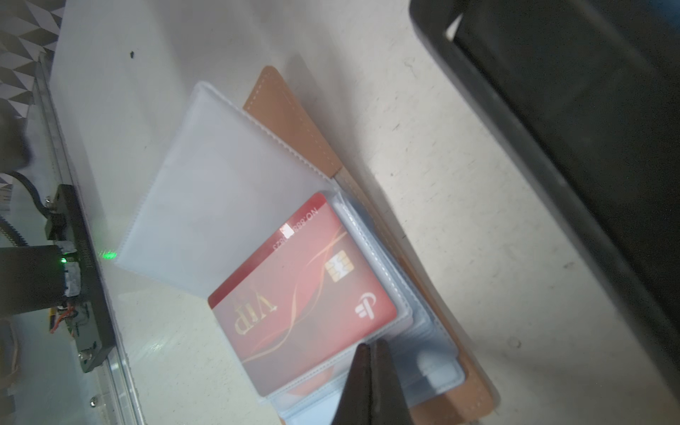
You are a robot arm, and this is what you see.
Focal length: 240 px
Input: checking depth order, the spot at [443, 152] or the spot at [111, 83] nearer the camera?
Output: the spot at [443, 152]
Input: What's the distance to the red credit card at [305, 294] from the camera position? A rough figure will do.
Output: 10 centimeters
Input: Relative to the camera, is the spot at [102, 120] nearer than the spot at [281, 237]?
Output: no
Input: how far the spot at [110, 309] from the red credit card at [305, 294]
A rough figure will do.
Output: 27 centimeters
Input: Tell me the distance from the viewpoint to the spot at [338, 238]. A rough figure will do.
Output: 9 centimeters
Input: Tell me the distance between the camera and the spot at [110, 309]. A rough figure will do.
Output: 24 centimeters
